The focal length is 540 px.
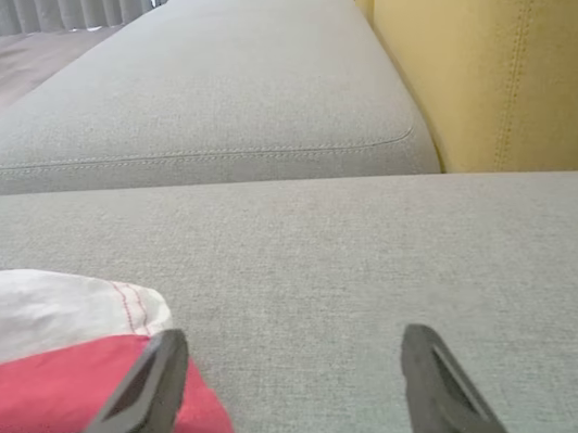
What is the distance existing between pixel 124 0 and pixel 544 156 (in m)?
3.614

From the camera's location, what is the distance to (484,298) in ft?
0.756

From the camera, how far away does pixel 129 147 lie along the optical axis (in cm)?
57.2

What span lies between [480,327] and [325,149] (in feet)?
1.196

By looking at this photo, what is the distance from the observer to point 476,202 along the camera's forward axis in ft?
1.067

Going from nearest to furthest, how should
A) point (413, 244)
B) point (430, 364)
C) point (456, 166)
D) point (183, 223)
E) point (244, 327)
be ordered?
1. point (430, 364)
2. point (244, 327)
3. point (413, 244)
4. point (183, 223)
5. point (456, 166)

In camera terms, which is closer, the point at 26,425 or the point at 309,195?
the point at 26,425

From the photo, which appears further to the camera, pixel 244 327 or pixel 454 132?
pixel 454 132

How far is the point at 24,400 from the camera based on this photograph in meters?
0.152

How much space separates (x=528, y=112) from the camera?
481 millimetres

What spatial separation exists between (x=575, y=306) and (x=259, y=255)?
5.79 inches

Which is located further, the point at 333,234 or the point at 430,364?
the point at 333,234

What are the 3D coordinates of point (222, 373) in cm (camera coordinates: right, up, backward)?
(-2.5, -6.0, -19.7)

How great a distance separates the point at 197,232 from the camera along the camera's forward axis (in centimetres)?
30.5

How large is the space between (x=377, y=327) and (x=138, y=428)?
150 millimetres

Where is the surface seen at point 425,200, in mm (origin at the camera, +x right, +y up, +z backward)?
(83, 9, -334)

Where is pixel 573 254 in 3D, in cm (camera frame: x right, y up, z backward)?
(13.9, -1.9, -26.2)

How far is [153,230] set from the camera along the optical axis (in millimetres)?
313

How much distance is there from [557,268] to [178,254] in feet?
0.610

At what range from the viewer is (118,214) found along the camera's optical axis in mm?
343

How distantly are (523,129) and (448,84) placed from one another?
0.130 meters

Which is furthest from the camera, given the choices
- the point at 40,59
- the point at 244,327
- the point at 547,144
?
the point at 40,59

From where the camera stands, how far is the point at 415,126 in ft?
1.965
